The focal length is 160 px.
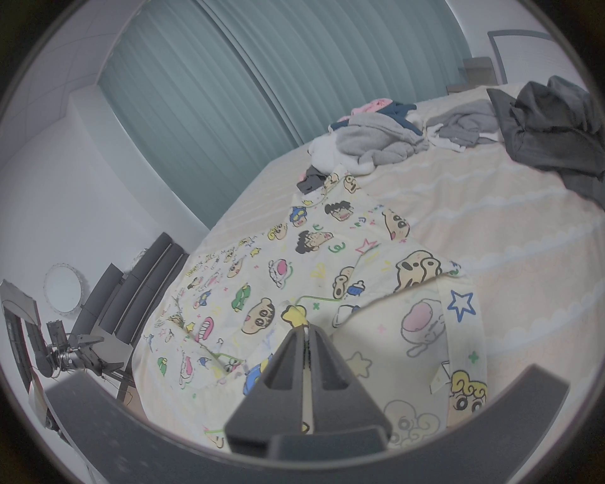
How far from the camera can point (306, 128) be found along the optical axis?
3.733ft

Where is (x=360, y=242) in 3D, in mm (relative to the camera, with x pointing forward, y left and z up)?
(193, -72, -1)

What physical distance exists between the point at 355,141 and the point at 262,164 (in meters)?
1.325

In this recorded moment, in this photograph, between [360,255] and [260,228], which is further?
[260,228]

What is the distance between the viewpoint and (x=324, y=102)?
0.985 metres

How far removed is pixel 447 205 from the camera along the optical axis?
16.5 cm

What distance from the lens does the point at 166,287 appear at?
1.400 m

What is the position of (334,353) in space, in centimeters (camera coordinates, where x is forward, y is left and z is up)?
(6.4, -1.4, -5.0)

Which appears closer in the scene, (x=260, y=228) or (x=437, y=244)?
(x=437, y=244)

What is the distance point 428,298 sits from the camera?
0.113 meters

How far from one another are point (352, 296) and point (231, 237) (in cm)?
42.0

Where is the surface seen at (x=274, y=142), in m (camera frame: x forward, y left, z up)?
(1.270, 0.240, 0.857)

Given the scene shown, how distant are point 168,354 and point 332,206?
38.5 cm

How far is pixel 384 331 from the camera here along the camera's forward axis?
0.119 metres

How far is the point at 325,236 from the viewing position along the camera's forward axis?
0.764ft

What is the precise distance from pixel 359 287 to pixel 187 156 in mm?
2001

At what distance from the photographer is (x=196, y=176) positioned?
1555mm

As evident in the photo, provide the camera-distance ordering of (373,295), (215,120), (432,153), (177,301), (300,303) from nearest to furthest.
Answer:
(373,295) < (300,303) < (432,153) < (177,301) < (215,120)

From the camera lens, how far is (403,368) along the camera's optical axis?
0.091 m

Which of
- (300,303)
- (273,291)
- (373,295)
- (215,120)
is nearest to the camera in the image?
(373,295)

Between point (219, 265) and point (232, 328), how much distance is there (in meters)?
0.208

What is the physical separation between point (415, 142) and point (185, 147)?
6.351 ft

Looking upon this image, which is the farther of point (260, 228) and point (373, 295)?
point (260, 228)
